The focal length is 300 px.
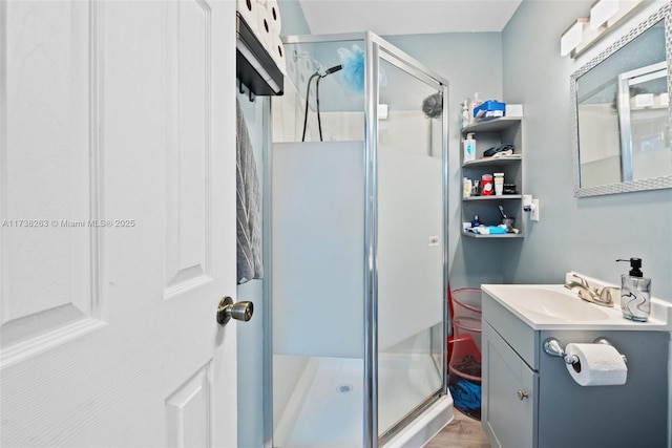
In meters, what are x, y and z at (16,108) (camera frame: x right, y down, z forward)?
(-0.28, -0.10, 0.26)

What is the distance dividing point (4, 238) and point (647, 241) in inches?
62.6

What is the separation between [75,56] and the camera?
32 cm

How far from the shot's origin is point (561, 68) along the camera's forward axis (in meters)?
1.58

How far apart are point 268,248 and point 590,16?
177 centimetres

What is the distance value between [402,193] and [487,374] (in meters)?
0.94

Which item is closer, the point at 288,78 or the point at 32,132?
the point at 32,132

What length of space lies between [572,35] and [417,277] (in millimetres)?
1377

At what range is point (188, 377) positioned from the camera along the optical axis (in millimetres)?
504

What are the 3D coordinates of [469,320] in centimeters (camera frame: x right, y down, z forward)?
(97, 70, 218)

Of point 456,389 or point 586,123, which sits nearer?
point 586,123

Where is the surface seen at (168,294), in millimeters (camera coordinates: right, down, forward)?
(-256, 108, 460)

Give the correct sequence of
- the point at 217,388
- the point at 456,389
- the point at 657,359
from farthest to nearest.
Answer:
1. the point at 456,389
2. the point at 657,359
3. the point at 217,388

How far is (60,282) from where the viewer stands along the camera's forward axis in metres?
0.31

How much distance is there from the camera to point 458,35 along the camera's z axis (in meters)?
2.26

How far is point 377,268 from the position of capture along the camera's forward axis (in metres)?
1.36

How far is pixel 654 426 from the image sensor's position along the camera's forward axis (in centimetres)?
93

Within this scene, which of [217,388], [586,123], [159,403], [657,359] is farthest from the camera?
[586,123]

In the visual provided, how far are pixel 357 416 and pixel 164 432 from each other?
1.33m

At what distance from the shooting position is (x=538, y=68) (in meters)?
1.79

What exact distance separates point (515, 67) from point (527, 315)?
1814 mm

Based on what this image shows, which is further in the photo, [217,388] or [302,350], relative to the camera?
[302,350]

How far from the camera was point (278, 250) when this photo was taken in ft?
4.50
